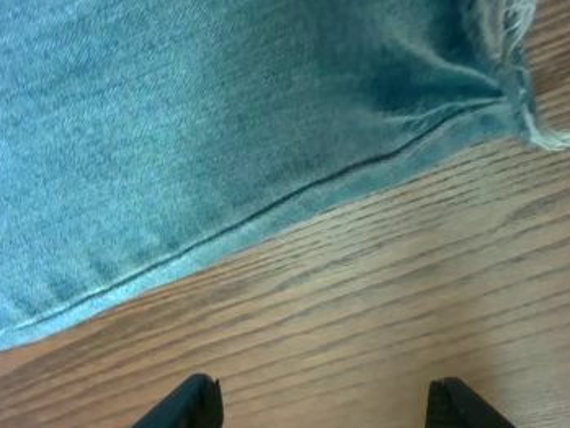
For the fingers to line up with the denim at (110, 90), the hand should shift 6cm to the left.
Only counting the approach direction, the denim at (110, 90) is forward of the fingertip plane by 7cm.
